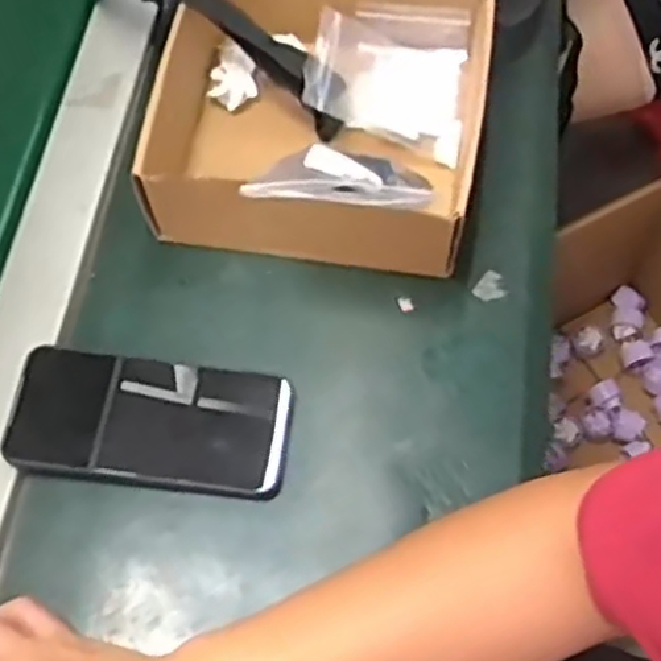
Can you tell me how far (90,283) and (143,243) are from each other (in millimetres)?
44

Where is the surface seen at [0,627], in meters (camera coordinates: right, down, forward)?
(-0.171, 0.154, 0.465)

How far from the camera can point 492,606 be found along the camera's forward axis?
1.453 ft

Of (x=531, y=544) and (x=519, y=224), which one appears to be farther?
(x=519, y=224)

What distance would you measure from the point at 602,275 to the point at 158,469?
1001mm

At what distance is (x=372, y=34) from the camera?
2.175 ft

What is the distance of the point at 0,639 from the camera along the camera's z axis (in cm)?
46.0

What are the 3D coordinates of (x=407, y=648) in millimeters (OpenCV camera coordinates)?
(37, 156, 439)

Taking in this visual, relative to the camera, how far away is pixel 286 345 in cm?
57.2

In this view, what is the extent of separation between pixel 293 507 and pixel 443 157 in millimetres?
270

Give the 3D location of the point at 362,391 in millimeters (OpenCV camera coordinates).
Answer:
(19, 38, 556)

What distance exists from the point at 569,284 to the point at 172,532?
1031 millimetres

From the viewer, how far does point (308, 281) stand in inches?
23.57

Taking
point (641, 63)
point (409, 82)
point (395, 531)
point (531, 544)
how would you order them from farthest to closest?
point (641, 63) > point (409, 82) > point (395, 531) > point (531, 544)

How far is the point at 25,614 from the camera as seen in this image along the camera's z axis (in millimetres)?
476

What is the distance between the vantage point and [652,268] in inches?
50.83

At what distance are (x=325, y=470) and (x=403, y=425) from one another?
5.5 cm

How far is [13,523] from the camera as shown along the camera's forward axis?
518 millimetres

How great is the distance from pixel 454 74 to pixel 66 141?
281 millimetres

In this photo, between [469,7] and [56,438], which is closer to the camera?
[56,438]

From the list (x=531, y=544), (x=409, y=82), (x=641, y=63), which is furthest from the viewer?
(x=641, y=63)

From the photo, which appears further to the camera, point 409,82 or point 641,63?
point 641,63

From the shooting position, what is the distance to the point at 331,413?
54.7 centimetres
